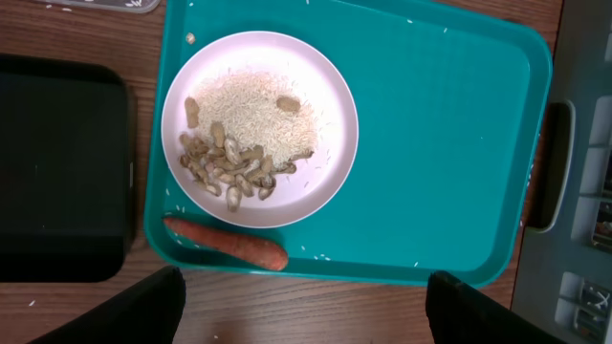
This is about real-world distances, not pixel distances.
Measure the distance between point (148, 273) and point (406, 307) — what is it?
29.5cm

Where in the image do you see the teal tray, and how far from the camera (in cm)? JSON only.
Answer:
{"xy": [440, 143], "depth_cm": 35.1}

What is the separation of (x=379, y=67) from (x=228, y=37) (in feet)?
0.51

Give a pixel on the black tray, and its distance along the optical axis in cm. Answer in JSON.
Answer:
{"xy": [57, 163], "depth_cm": 28.6}

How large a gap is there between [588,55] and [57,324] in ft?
2.02

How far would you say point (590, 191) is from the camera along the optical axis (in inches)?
12.68

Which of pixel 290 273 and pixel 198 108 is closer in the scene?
pixel 198 108

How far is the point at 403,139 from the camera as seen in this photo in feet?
1.12

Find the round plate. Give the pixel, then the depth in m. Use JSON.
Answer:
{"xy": [258, 129], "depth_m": 0.298}

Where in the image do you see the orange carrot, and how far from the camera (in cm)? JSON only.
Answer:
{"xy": [225, 243], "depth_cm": 30.1}

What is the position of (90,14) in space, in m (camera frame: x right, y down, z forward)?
(-0.196, -0.143, 0.278)

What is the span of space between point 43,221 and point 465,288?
360mm

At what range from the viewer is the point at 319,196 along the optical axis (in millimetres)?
321

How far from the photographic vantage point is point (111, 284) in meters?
0.31

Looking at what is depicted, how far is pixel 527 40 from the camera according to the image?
1.132 ft

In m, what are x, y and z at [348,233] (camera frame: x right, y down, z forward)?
(0.046, 0.067, 0.344)

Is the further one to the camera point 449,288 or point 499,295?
point 499,295

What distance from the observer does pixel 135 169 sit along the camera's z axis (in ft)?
0.98

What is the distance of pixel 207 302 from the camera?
331 mm

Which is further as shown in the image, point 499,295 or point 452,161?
point 499,295

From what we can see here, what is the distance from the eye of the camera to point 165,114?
0.923 ft
